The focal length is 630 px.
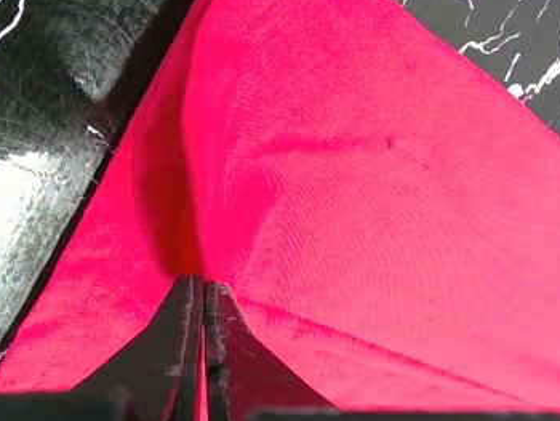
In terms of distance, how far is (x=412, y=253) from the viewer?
26.7cm

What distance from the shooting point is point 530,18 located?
0.802 ft

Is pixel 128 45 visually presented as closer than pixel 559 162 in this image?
Yes

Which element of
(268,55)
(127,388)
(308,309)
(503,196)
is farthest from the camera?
(503,196)

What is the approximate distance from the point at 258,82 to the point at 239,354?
0.395 ft

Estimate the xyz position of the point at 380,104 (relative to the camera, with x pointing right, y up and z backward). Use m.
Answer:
(0.035, 0.037, -0.224)

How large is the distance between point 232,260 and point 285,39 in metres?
0.078

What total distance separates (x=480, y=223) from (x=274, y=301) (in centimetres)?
9.9

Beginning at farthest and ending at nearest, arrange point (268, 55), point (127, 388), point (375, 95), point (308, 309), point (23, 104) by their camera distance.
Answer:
point (308, 309) → point (375, 95) → point (268, 55) → point (23, 104) → point (127, 388)

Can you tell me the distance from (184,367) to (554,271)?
0.891 ft

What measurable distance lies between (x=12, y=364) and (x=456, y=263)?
188 millimetres

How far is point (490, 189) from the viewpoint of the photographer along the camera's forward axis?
0.884 feet

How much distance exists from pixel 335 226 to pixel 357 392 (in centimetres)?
9.6

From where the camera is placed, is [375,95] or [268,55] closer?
[268,55]

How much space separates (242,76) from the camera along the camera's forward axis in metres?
0.195

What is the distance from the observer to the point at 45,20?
0.533ft

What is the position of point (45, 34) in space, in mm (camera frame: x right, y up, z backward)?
(-64, 48, -164)

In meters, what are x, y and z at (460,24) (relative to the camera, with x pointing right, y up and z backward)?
(0.064, 0.066, -0.230)

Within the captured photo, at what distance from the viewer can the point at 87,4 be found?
0.544 ft

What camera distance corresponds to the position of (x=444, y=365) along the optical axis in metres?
0.314

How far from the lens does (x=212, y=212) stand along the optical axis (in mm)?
209

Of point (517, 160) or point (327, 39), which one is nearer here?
point (327, 39)

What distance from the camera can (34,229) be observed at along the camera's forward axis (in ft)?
0.611
